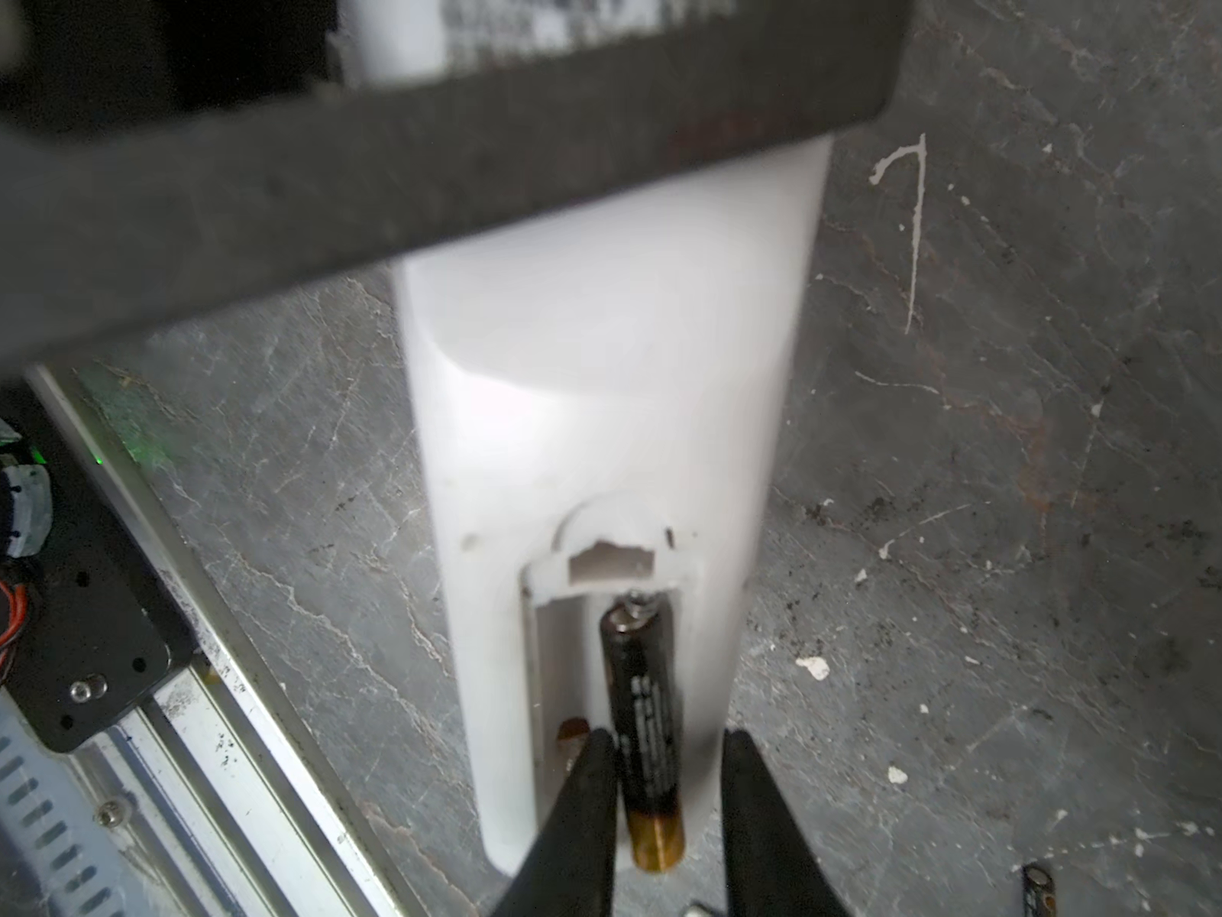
The longest measurement of the battery located at (639, 616) is around 1.7 inches.
